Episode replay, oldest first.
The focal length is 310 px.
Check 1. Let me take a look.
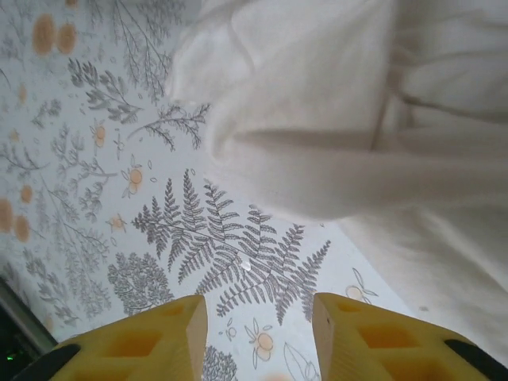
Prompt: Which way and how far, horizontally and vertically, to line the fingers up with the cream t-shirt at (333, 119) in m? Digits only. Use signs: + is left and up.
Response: -0.041, +0.036

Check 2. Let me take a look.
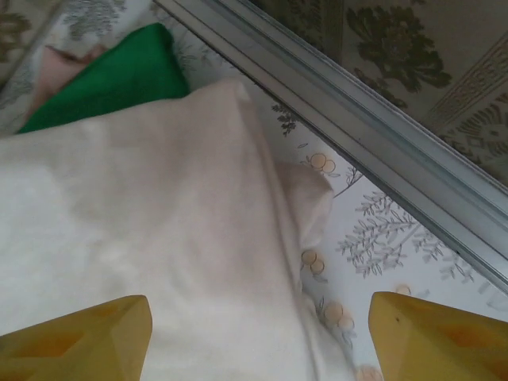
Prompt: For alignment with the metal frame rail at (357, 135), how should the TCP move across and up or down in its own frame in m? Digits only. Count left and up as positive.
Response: -0.062, +0.022

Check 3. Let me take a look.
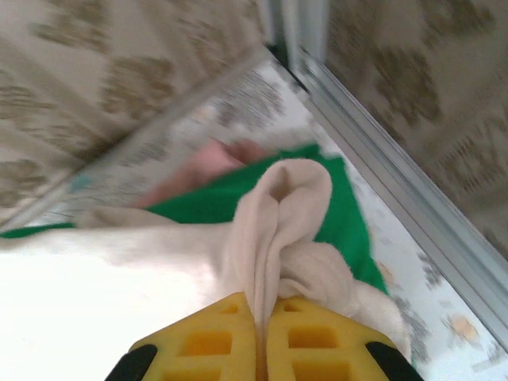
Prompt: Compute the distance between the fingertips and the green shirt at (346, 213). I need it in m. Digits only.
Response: 0.100

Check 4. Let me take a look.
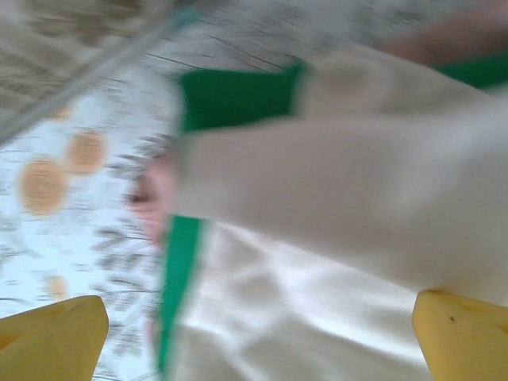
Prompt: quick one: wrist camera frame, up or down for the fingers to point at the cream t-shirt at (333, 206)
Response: up

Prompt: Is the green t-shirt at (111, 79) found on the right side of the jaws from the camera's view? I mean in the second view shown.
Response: no

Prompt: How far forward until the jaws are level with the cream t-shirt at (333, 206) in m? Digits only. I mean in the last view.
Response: 0.023

